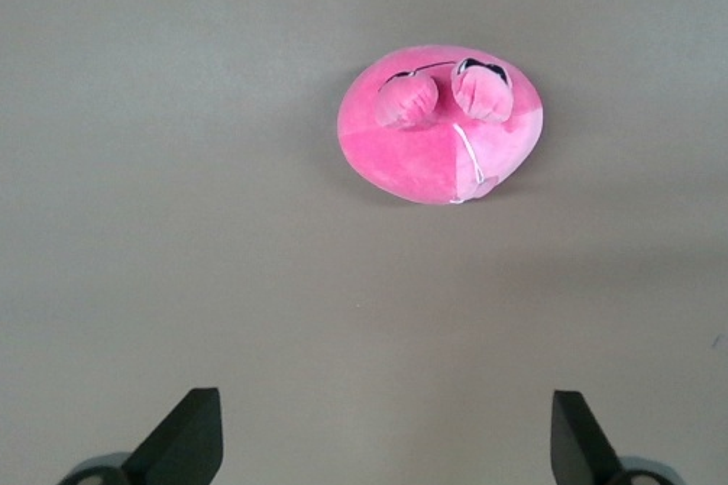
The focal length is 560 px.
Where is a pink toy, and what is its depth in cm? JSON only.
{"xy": [437, 122], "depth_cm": 46.4}
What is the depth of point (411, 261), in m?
0.630
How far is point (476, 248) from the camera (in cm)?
62.7
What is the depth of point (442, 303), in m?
0.638
